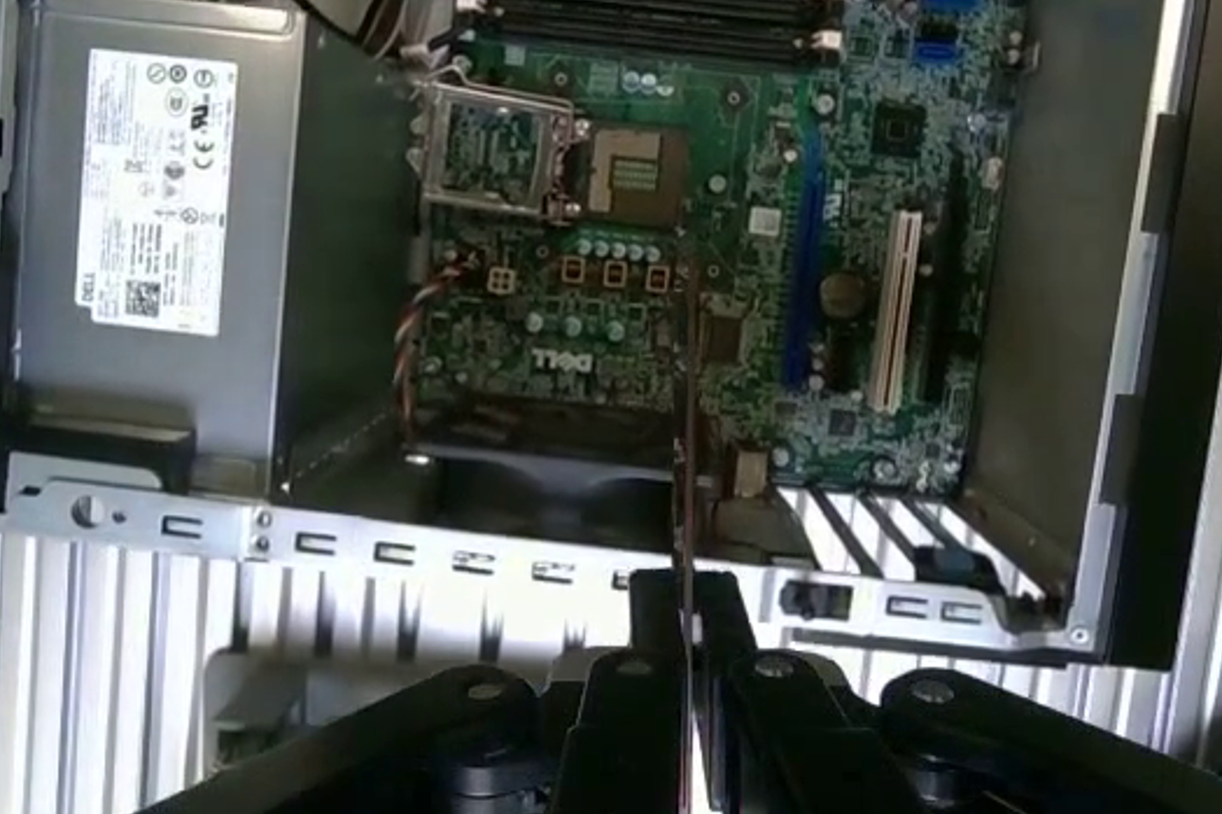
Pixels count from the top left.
- How wide must the gripper open to fit around the power supply in m? Digits only.
= 0.146
- Which is nearest the camera out of the green motherboard and the power supply?
= power supply
